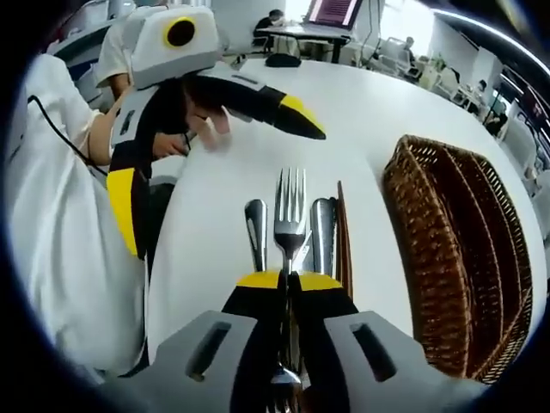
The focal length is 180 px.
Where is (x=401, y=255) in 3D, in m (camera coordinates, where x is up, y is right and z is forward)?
(-0.054, 0.102, 0.129)

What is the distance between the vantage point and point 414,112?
0.31m

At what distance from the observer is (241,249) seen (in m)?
0.13

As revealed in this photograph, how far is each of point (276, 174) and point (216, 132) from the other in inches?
4.13

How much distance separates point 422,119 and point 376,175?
28.4 centimetres

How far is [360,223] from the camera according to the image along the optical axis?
0.474ft

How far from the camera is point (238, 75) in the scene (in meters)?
0.14

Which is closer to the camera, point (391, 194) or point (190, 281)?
point (190, 281)

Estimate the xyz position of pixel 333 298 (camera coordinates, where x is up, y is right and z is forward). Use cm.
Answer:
(-4.8, 2.2, 7.2)

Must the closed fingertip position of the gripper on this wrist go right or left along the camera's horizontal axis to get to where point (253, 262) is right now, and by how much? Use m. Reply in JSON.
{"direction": "left", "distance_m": 0.033}

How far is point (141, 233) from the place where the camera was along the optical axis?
0.222 ft

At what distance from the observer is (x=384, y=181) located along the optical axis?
177 millimetres

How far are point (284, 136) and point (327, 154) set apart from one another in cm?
5.5

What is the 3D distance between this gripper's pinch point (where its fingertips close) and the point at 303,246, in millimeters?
17

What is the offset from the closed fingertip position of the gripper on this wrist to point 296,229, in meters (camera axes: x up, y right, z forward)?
(0.028, -0.002, 0.010)

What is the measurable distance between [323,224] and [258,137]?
0.13 metres

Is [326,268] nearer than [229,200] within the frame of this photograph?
Yes

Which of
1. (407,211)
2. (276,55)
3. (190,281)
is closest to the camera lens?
(190,281)

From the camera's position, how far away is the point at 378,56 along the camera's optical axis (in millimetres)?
1646

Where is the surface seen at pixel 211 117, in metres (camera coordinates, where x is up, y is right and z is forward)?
(0.077, -0.074, 0.162)

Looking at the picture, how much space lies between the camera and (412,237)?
12.9cm

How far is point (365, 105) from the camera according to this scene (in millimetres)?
288

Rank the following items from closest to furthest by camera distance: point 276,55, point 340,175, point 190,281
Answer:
point 190,281, point 340,175, point 276,55

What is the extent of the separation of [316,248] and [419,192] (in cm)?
10.1

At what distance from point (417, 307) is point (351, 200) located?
0.386 feet

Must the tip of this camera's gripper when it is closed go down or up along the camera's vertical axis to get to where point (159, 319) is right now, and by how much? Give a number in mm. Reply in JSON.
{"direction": "down", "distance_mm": 37}

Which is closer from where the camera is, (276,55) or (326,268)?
(326,268)
